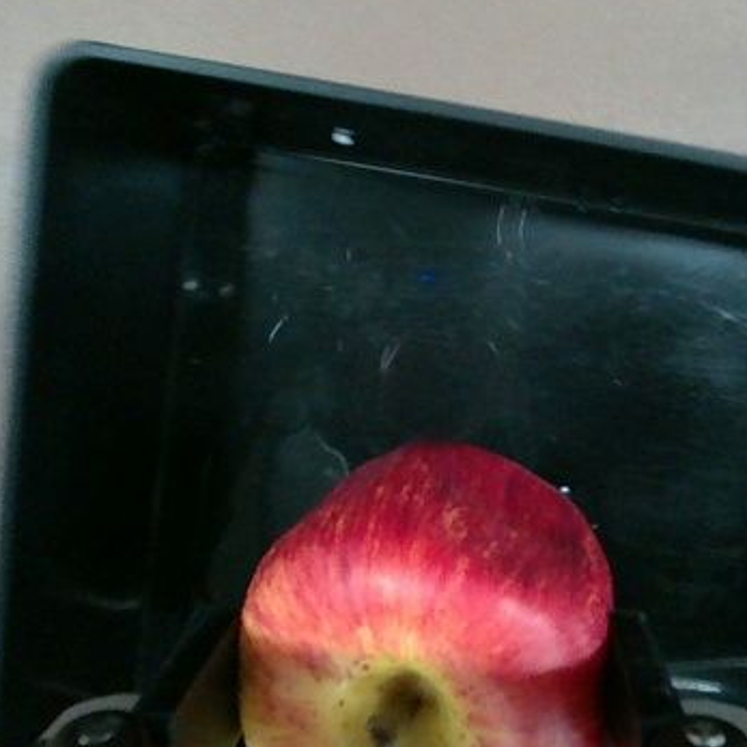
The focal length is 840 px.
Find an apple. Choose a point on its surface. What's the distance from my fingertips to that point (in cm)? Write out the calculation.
Where the fingertips would meet: pixel (423, 675), depth ≈ 16.4 cm
Apple: pixel (427, 653), depth ≈ 13.4 cm
Ahead = object depth − fingertip depth = 13.4 − 16.4 = -3.0 cm
Right of the fingertips ≈ 0.2 cm
Down from the fingertips ≈ -1.5 cm
Total distance = √(ahead² + right² + down²) = √((-3.0)² + 0.2² + (-1.5)²) = 3.4 cm
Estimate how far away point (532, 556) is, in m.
0.141
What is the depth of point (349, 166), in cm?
29.5
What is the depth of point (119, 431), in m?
0.270
